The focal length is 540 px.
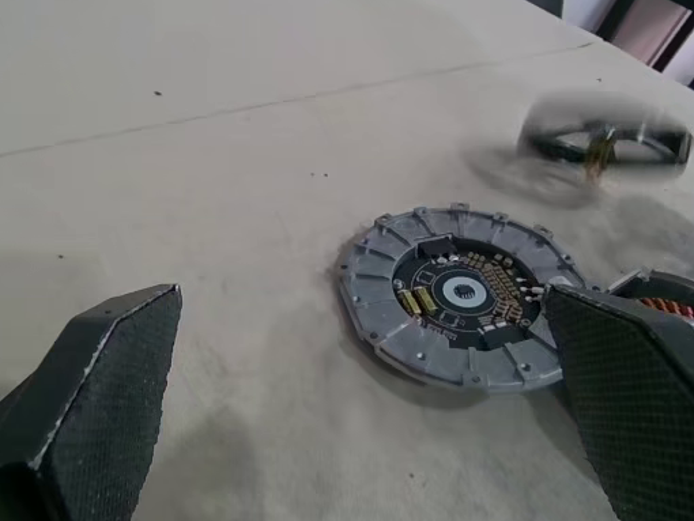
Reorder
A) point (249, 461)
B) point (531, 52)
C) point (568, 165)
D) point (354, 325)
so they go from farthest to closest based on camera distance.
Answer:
point (531, 52)
point (568, 165)
point (354, 325)
point (249, 461)

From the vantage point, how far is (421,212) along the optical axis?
19.4 cm

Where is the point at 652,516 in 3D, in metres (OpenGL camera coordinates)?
(0.040, -0.034, -0.072)

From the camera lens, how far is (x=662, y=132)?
25.1 cm

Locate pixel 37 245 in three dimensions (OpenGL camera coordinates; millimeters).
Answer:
(-90, 4, -150)

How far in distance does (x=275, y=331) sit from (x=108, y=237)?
0.060 meters

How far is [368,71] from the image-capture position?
1.018ft

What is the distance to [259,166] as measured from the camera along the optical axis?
21.0 cm

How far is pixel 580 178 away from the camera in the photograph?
288 mm

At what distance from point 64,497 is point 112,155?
15.6 centimetres

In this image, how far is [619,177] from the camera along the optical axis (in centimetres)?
30.3

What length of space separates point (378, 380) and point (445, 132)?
17.0 cm

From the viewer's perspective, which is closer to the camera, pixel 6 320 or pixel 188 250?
pixel 6 320

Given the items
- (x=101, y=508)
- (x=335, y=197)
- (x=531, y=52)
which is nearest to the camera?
(x=101, y=508)

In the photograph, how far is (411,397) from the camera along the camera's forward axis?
151mm

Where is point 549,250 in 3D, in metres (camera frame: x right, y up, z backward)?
(0.068, 0.003, -0.184)

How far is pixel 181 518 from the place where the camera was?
0.361ft

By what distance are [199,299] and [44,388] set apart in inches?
3.66

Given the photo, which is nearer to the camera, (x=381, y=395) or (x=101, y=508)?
(x=101, y=508)

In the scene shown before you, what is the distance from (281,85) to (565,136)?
144 mm

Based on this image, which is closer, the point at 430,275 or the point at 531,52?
the point at 430,275

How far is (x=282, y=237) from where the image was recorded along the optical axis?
0.599 ft

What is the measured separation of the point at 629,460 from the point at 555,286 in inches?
1.40
